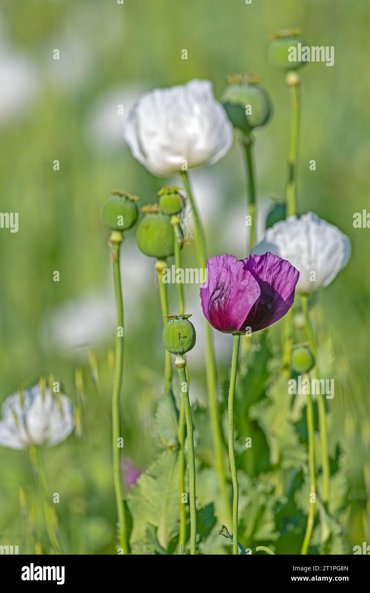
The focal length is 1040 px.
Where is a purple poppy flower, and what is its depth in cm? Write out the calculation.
Pixel: (248, 292)
Edges: (202, 305), (298, 276)
Size in pixels = sqrt((298 - 202)^2 + (305 - 276)^2) = 100 px
Actual size ≈ 7.0 cm
Distance = focal length * actual size / size in pixels = 1040 * 7.0 / 100 = 72.8 cm
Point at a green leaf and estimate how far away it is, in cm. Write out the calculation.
Pixel: (156, 500)
Edges: (152, 551), (165, 451)
Size in pixels = sqrt((165 - 152)^2 + (551 - 451)^2) = 101 px
Actual size ≈ 8.3 cm
Distance = focal length * actual size / size in pixels = 1040 * 8.3 / 101 = 85.5 cm
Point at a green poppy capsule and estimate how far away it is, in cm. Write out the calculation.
Pixel: (246, 103)
Edges: (238, 75), (254, 127)
Size in pixels = sqrt((254 - 238)^2 + (127 - 75)^2) = 54 px
Actual size ≈ 4.8 cm
Distance = focal length * actual size / size in pixels = 1040 * 4.8 / 54 = 92.4 cm
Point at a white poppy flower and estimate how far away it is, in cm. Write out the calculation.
Pixel: (178, 128)
Edges: (124, 138), (227, 117)
Size in pixels = sqrt((227 - 124)^2 + (138 - 117)^2) = 105 px
Actual size ≈ 9.0 cm
Distance = focal length * actual size / size in pixels = 1040 * 9.0 / 105 = 89.1 cm
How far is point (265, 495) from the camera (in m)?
0.898
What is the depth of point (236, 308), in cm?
70.9
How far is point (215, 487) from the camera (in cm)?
90.0
